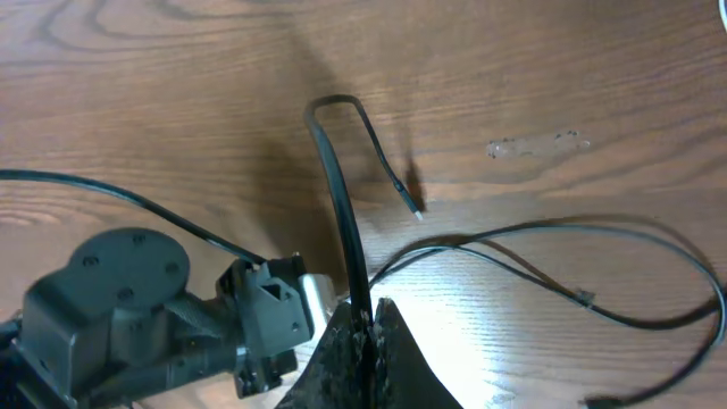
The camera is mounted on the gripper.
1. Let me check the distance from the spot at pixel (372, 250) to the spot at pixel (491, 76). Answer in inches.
About 7.6 inches apart.
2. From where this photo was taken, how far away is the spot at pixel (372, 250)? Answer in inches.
The depth is 14.5 inches.
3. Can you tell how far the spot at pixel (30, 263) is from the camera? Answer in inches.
About 20.5 inches.
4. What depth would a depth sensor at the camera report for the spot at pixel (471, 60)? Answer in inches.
The camera is 12.9 inches from the spot at pixel (471, 60).
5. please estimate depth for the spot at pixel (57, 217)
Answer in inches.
19.5 inches from the camera.
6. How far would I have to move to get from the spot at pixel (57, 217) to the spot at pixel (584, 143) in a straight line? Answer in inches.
~24.9 inches
